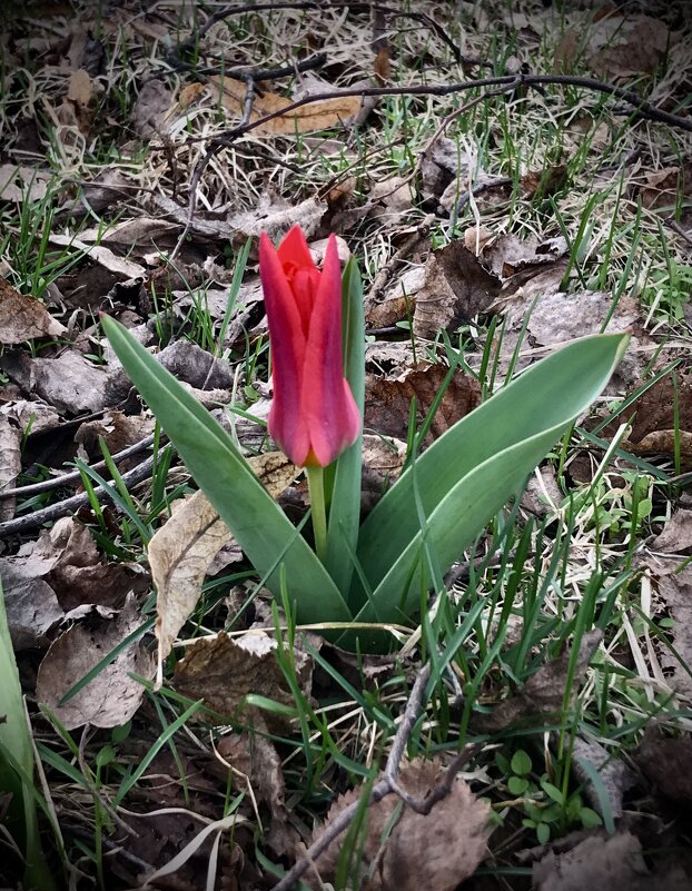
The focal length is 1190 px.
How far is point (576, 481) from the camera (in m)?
0.43
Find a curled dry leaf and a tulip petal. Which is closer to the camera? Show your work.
Curled dry leaf: pixel (198, 547), depth ~ 37.7 cm
Tulip petal: pixel (284, 355), depth ~ 30.8 cm
Comparison: 30.8 < 37.7
Closer: tulip petal
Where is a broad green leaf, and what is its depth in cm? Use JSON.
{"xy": [353, 455], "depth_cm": 35.0}
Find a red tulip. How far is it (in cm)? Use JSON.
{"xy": [306, 350], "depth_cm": 30.6}
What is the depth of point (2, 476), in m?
0.44
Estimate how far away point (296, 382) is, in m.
0.31
